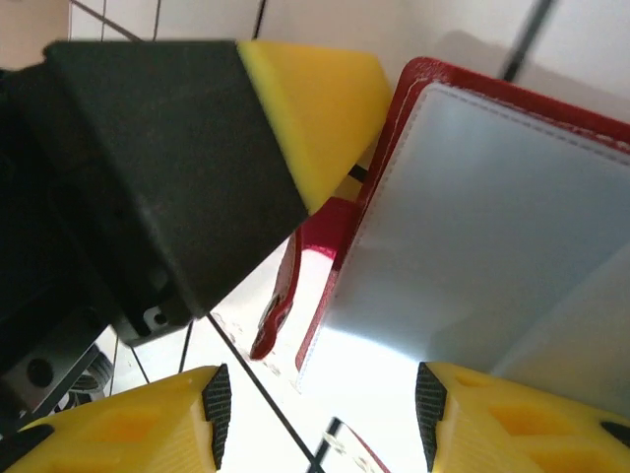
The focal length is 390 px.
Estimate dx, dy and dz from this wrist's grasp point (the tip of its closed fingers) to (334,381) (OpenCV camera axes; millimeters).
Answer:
(4, 9, 27)

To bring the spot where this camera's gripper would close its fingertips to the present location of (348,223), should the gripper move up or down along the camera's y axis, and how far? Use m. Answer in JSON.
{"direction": "up", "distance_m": 0.039}

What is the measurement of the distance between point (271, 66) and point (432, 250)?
0.171 ft

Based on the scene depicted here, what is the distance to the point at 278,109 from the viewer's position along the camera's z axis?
72 mm

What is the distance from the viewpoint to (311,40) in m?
0.13

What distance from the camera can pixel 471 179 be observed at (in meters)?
0.08

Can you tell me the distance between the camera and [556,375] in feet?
0.26

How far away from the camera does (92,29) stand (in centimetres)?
30.1

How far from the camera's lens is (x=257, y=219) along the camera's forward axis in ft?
0.26

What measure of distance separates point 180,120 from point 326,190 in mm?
31

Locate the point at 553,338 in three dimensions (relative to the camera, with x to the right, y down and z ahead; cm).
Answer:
(4.9, 2.0, 7.8)

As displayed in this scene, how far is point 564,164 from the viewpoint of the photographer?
0.07 meters

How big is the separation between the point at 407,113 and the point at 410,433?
8.4 centimetres

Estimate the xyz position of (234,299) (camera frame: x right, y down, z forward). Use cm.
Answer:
(-3.5, 2.6, 17.2)

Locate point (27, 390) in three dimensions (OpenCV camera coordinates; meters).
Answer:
(-0.053, 0.028, 0.071)

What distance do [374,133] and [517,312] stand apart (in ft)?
0.17

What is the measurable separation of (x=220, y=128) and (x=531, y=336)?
0.08m

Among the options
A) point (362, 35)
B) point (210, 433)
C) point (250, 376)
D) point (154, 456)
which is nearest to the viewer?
point (154, 456)

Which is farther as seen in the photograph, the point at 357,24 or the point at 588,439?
the point at 357,24

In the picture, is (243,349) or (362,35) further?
(243,349)

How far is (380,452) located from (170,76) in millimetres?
114

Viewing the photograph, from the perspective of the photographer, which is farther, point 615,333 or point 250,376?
point 250,376

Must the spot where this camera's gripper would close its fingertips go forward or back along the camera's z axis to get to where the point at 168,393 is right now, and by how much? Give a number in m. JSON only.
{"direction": "back", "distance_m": 0.019}

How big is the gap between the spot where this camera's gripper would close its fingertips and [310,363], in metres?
0.03

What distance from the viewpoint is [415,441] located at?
10.6cm

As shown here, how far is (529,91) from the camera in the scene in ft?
0.24

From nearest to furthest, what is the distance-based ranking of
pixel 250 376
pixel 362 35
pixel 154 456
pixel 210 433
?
1. pixel 154 456
2. pixel 210 433
3. pixel 362 35
4. pixel 250 376
